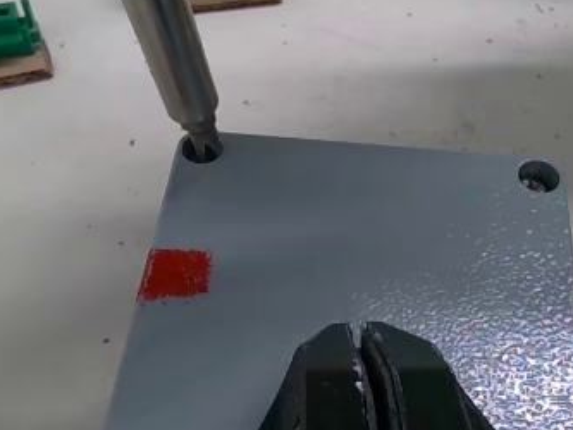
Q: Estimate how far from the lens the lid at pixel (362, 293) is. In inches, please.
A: 4.2
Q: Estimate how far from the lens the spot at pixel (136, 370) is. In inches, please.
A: 3.9
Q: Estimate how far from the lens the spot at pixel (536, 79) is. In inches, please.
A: 8.7
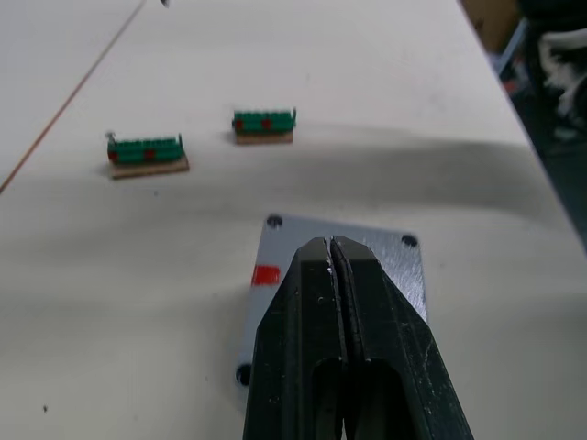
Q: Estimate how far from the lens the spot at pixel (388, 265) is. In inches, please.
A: 5.8
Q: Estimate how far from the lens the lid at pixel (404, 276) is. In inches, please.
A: 5.7
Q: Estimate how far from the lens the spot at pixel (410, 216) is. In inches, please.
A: 9.7
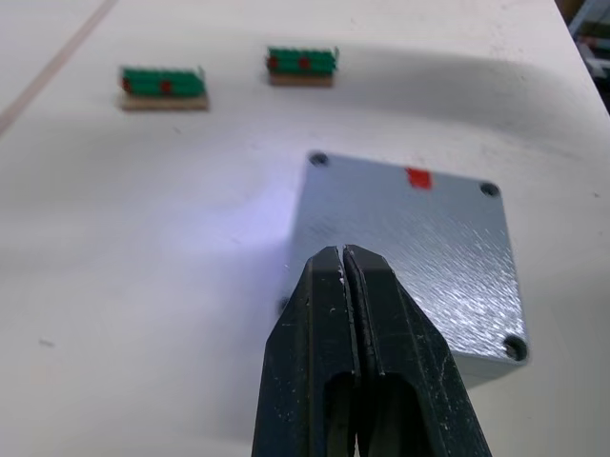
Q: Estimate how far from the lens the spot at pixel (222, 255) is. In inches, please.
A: 7.0
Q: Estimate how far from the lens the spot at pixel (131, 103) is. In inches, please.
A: 9.0
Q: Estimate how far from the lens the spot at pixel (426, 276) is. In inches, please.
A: 4.7
